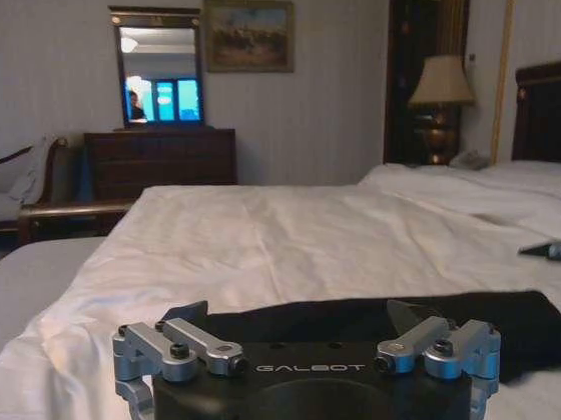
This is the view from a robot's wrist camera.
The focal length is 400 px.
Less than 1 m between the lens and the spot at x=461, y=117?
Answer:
no
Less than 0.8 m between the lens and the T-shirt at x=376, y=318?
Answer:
yes
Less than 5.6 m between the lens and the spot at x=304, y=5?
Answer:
yes
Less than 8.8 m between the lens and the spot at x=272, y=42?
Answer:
yes
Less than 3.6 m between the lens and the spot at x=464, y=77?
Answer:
yes
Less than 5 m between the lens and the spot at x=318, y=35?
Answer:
yes
